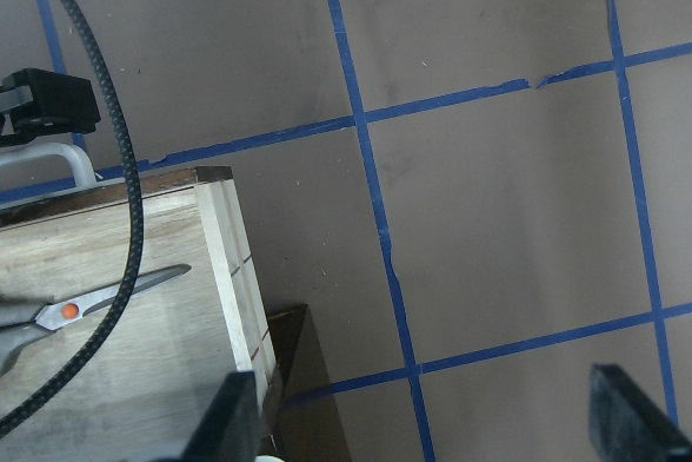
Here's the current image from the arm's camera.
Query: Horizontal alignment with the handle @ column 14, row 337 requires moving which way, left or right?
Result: From what I can see, left.
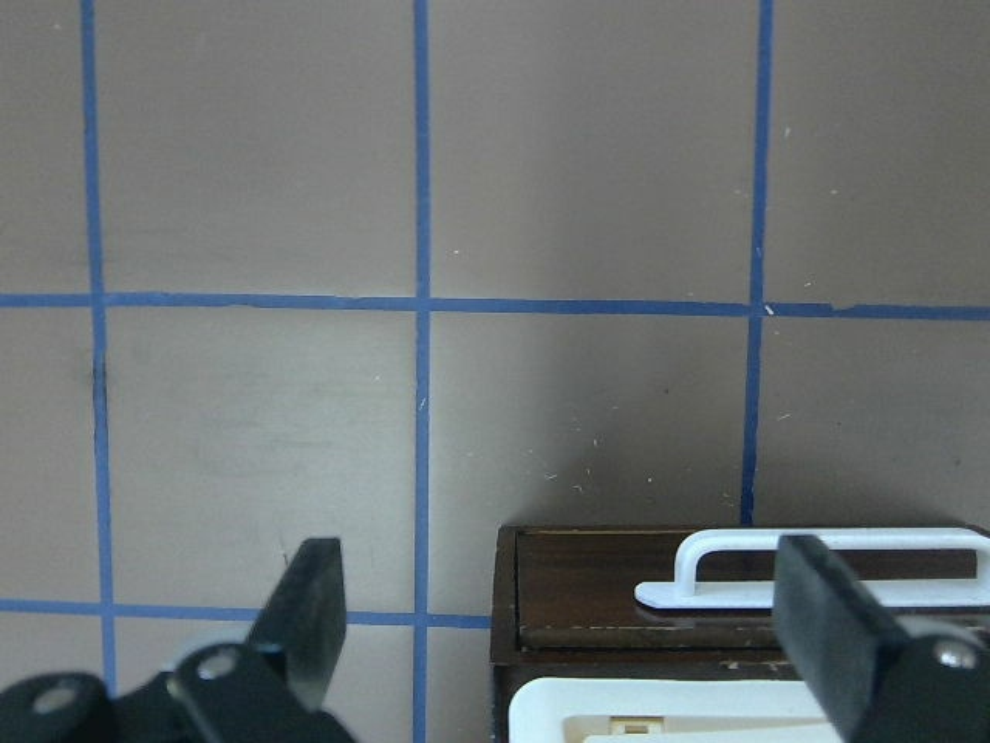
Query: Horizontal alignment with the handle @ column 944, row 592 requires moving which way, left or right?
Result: From what I can see, right.
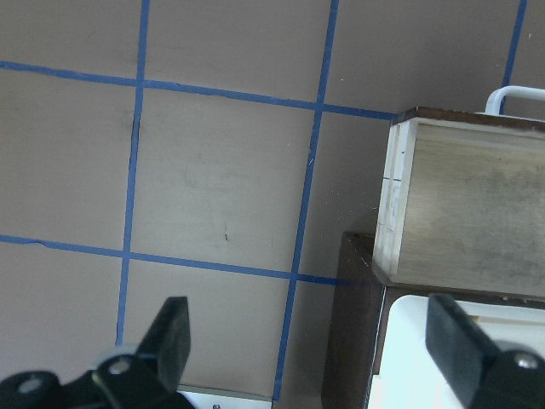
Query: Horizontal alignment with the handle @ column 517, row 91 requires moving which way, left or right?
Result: From what I can see, right.
